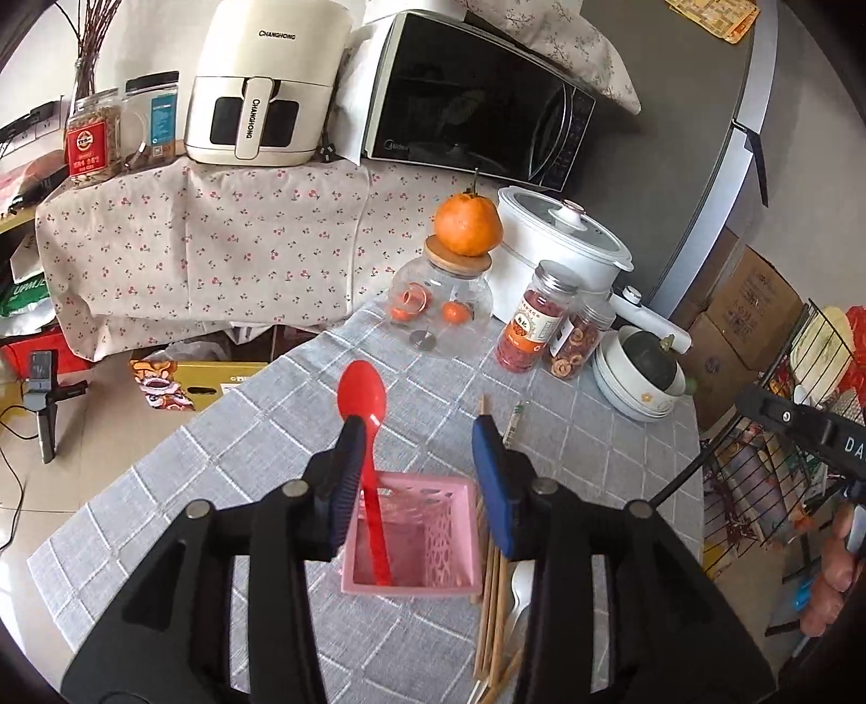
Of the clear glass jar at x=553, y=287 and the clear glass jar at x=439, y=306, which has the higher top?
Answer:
clear glass jar at x=553, y=287
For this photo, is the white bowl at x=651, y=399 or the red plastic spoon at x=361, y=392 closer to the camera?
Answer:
red plastic spoon
